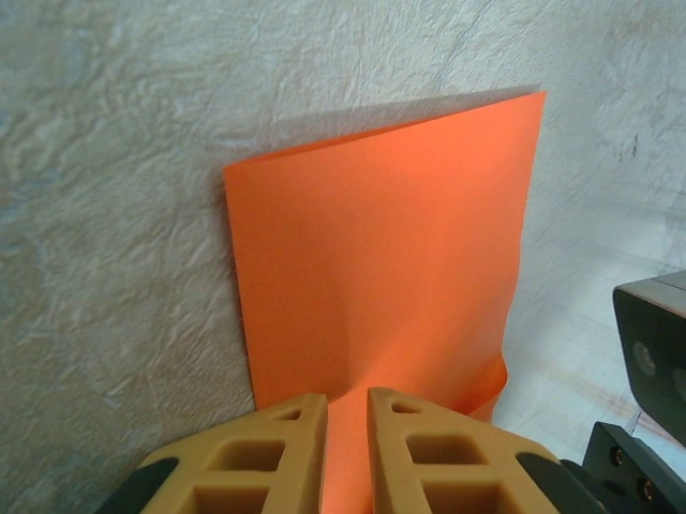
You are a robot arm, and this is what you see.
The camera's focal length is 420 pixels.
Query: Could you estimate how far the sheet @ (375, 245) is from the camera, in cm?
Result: 8.7 cm.
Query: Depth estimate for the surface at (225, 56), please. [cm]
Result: I'd say 5.5 cm.
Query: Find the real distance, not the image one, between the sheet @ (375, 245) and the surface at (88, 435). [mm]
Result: I'd say 59 mm.
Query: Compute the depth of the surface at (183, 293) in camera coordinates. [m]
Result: I'd estimate 0.062 m.
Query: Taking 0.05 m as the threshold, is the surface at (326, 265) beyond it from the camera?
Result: yes
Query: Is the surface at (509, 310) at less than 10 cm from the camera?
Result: no
